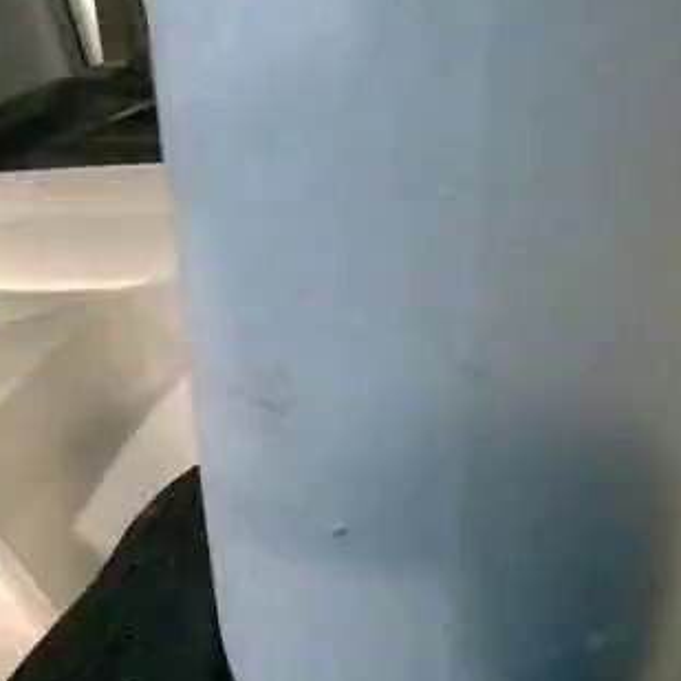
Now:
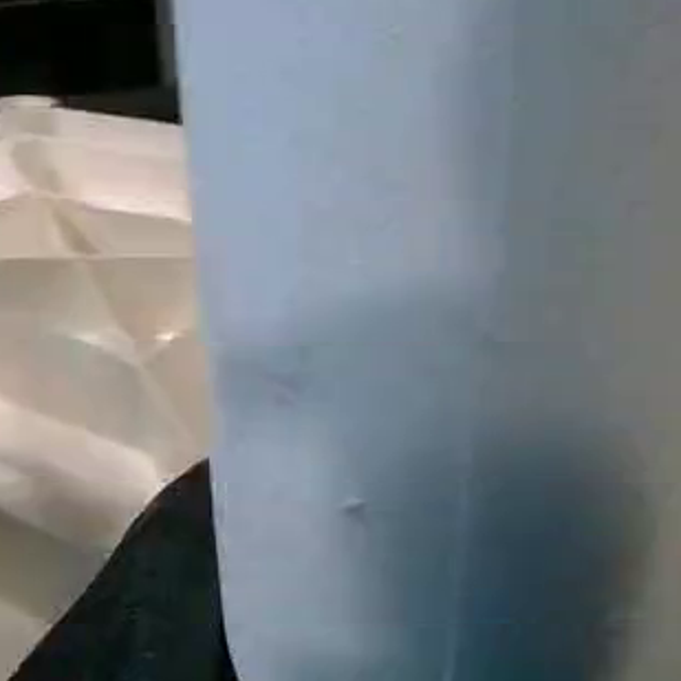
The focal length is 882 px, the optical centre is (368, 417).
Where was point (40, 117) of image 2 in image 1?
out of view
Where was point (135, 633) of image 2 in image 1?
on the gripper
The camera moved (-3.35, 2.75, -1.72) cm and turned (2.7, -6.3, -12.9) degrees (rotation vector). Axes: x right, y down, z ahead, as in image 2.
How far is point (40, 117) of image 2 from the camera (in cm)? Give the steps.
Match in image 1: out of view, so can't triangulate
Depth ≈ 58.2 cm
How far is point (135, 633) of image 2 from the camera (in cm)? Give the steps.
Match in image 1: it moves with the camera, so can't triangulate
Depth ≈ 6.8 cm
